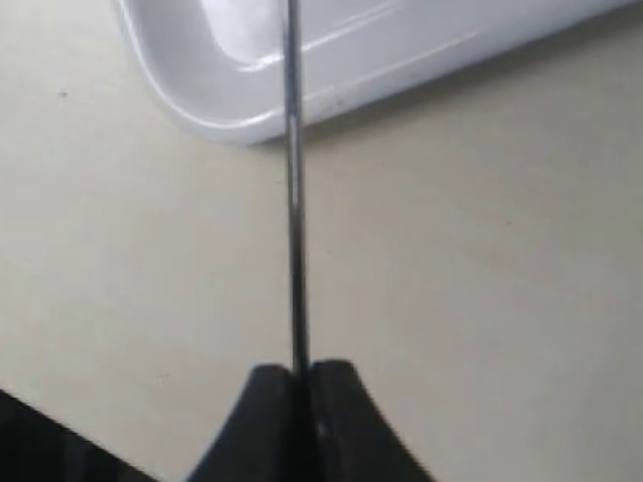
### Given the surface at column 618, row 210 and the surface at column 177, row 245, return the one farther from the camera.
surface at column 177, row 245

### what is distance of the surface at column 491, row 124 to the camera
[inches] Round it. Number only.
7

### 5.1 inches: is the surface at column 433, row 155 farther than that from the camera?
yes

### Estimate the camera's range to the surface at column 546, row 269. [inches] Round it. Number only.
7

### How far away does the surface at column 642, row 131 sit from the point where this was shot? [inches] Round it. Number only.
6

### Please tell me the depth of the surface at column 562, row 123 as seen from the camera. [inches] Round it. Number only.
6

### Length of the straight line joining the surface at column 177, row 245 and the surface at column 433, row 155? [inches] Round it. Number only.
3

